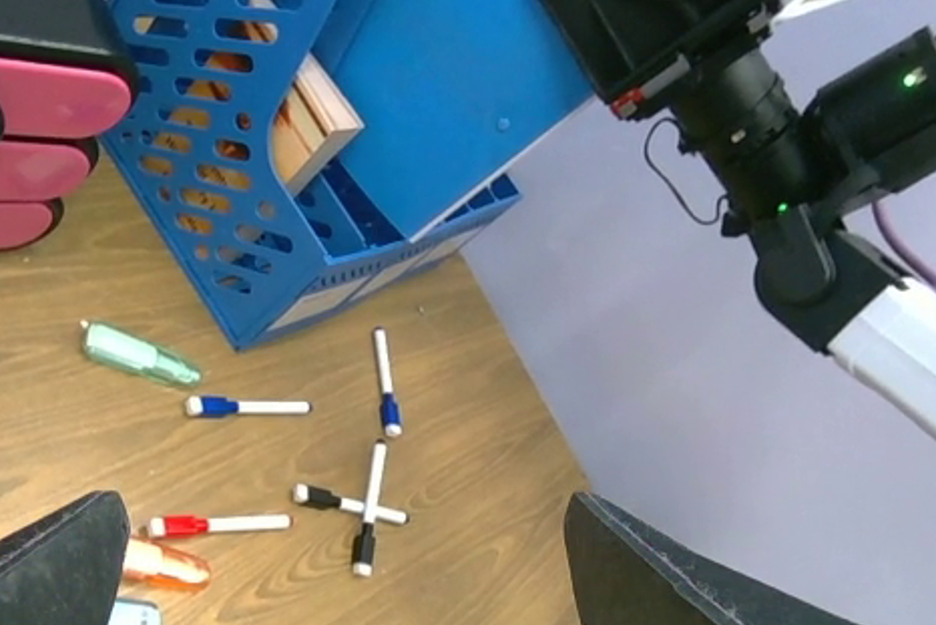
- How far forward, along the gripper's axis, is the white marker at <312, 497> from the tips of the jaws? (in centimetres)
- 25 centimetres
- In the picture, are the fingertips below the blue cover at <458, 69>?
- Yes
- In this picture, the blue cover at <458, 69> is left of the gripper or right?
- Right
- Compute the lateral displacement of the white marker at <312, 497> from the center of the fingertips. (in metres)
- 0.04 metres to the left
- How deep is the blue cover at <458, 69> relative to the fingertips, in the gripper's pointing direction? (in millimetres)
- 413 millimetres
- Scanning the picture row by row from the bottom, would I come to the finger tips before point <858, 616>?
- No
